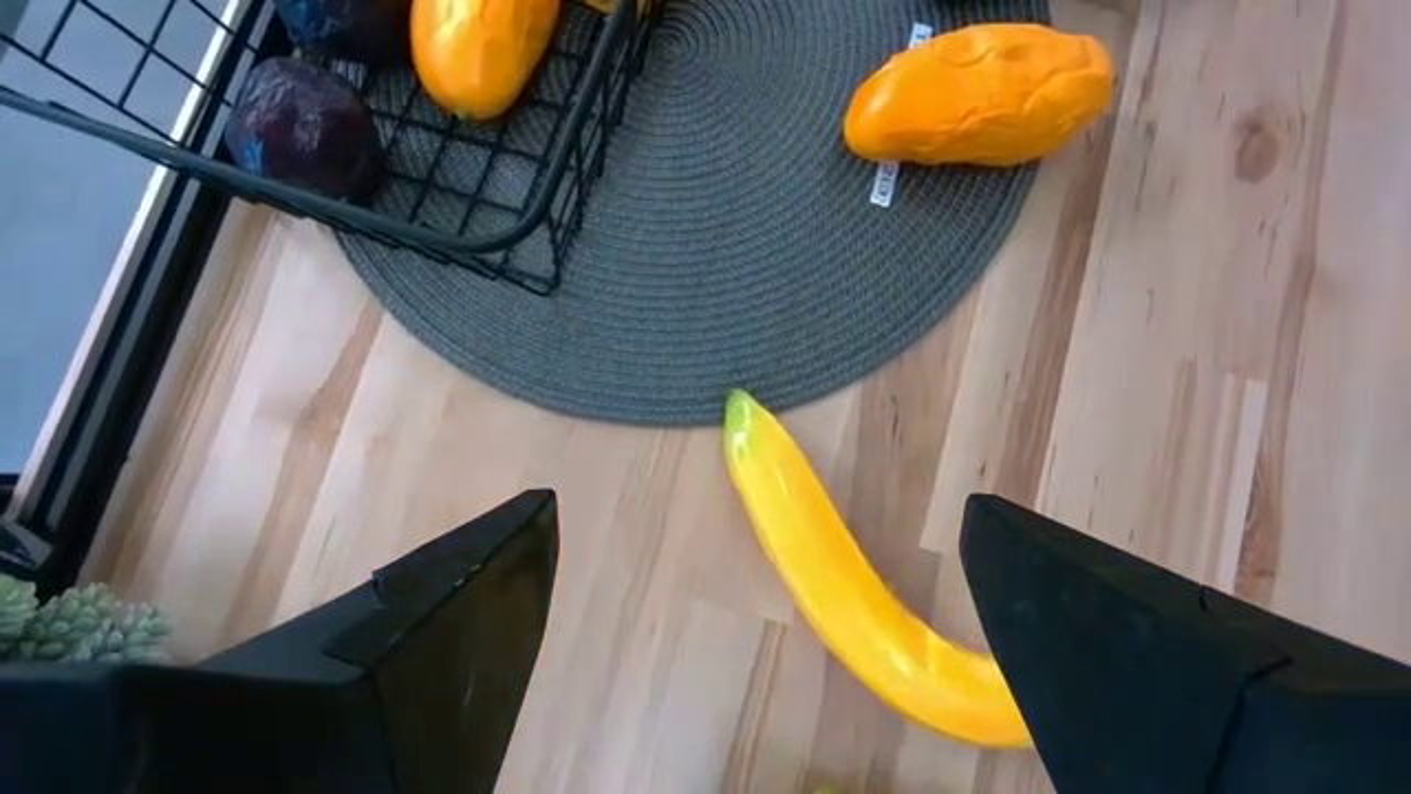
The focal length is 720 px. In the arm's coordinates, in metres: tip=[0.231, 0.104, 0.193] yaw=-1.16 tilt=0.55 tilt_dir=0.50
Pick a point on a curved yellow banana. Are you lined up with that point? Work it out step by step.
Curved yellow banana: pixel (938, 680)
Going straight down, the gripper lands at: (762, 539)
Gap right in the picture ≈ 0.065 m
Gap up in the picture ≈ -0.053 m
Picture right, in the arm's axes = (cos(yaw), sin(yaw)) = (cos(-1.16), sin(-1.16)) = (0.399, -0.917)
Picture up, in the arm's axes = (-sin(yaw), cos(yaw)) = (0.917, 0.399)
Move = gap right × picture right + gap up × picture up = 0.065 × (0.399, -0.917) + (-0.053) × (0.917, 0.399) = (-0.023, -0.081) m
New position = tip + move = (0.231, 0.104) + (-0.023, -0.081) = (0.208, 0.023) m
Length of the move = √((-0.023)² + (-0.081)²) = 0.084 m
Lined up (within 0.02 m)? 0.084 ≥ 0.02, so no
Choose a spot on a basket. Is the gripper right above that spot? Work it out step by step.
Basket: pixel (464, 212)
Going straight down, the gripper lands at: (762, 539)
Gap right in the picture ≈ -0.139 m
Gap up in the picture ≈ 0.154 m
Picture right, in the arm's axes = (cos(yaw), sin(yaw)) = (cos(-1.16), sin(-1.16)) = (0.399, -0.917)
Picture up, in the arm's axes = (-sin(yaw), cos(yaw)) = (0.917, 0.399)
Move = gap right × picture right + gap up × picture up = -0.139 × (0.399, -0.917) + 0.154 × (0.917, 0.399) = (0.086, 0.189) m
New position = tip + move = (0.231, 0.104) + (0.086, 0.189) = (0.317, 0.293) m
Length of the move = √(0.086² + 0.189²) = 0.208 m
Lined up (within 0.02 m)? 0.208 ≥ 0.02, so no
